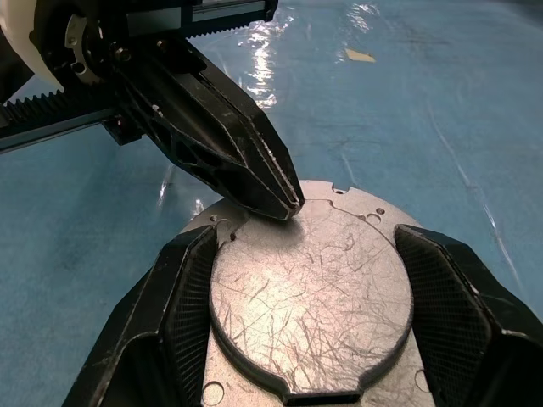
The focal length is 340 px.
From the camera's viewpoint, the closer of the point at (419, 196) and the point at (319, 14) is the point at (419, 196).
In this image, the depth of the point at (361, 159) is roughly 202mm.
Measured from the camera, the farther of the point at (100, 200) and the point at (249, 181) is the point at (100, 200).
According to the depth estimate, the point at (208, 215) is 105mm from the camera.
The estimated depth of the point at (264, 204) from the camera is 94mm.
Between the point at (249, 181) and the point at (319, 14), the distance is 323mm.
